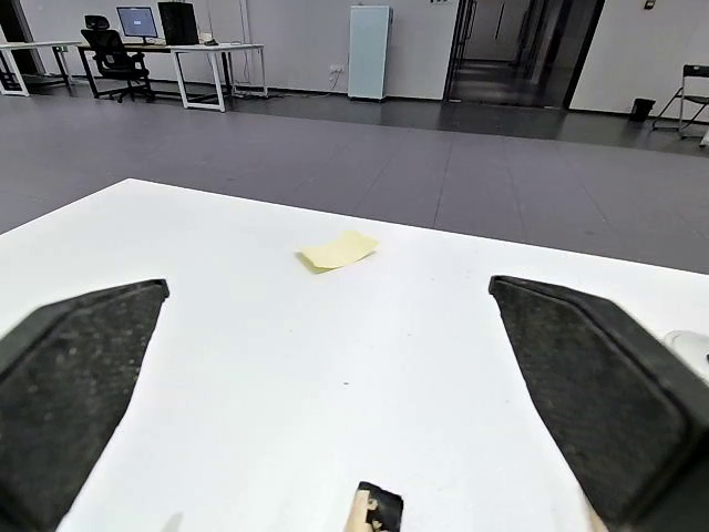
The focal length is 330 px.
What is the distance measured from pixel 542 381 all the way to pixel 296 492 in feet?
0.522

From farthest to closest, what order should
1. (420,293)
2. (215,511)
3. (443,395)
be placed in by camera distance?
(420,293) > (443,395) > (215,511)

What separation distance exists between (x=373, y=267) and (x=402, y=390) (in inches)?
6.22

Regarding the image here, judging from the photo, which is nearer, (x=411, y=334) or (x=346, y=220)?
(x=411, y=334)

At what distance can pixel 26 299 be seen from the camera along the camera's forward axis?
31.3cm

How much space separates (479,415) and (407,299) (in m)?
0.126

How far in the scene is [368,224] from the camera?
45.6cm

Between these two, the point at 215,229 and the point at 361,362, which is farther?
the point at 215,229

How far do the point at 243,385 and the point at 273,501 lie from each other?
3.23 inches

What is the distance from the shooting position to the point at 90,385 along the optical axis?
0.223 feet

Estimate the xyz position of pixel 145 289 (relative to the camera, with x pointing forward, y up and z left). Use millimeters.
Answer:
(88, -3, 53)

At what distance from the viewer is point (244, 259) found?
14.78 inches

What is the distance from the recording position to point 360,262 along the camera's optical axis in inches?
14.86

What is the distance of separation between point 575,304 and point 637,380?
0.017 m

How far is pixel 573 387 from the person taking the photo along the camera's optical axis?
66mm

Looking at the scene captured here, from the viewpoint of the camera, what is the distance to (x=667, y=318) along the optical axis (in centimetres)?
30.4

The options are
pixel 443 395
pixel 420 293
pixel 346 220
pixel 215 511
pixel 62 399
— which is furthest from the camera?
pixel 346 220

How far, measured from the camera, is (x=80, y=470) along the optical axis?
6.5cm

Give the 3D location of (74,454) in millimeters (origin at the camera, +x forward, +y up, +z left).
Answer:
(64, -34, 53)

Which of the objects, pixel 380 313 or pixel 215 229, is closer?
pixel 380 313

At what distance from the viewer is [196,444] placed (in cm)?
20.4

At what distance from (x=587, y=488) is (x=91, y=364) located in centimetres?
10.1

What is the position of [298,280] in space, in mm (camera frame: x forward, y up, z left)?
(345, -3, 52)
